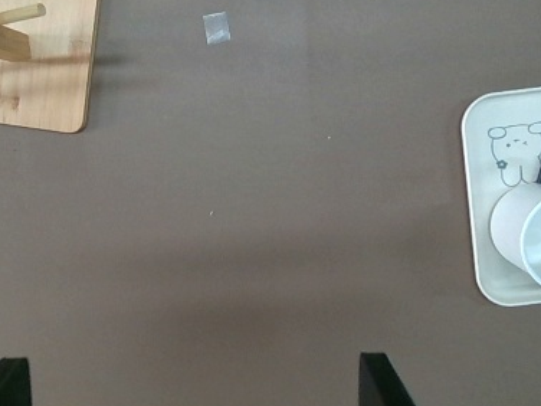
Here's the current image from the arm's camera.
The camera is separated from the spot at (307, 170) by 58.1 cm.
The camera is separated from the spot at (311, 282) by 59.8 cm.
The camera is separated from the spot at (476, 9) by 56.2 cm.
